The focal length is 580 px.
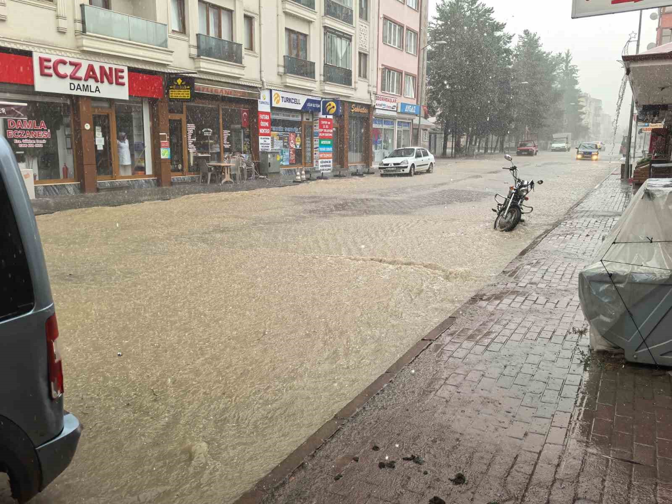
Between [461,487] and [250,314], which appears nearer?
[461,487]

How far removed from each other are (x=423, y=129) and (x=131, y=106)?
3326 centimetres

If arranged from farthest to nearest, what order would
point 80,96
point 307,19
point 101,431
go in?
point 307,19
point 80,96
point 101,431

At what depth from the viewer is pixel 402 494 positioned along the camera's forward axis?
125 inches

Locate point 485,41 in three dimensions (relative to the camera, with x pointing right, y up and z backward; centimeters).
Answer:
(1454, 2047, -5631)

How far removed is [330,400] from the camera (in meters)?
4.55

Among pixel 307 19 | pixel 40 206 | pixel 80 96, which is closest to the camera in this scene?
pixel 40 206

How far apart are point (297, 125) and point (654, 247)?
28359 millimetres

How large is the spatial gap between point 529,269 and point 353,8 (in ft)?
101

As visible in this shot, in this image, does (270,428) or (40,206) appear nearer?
(270,428)

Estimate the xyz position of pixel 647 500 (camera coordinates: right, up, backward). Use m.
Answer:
(1.65, -1.32, -3.07)

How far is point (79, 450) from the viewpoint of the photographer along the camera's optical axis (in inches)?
150

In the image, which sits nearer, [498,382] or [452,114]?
[498,382]

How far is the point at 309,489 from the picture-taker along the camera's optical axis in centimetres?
325

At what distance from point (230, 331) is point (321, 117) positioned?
2751cm

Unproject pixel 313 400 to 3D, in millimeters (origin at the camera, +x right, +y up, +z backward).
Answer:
(-173, -1170, -4543)

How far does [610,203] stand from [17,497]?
57.8 ft

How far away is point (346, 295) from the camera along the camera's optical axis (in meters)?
7.42

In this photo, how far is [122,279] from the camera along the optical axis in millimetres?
8070

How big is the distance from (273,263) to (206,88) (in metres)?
17.3

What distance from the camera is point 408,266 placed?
9.06 meters

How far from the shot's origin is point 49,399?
2740 mm

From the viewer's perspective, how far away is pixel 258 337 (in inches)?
231
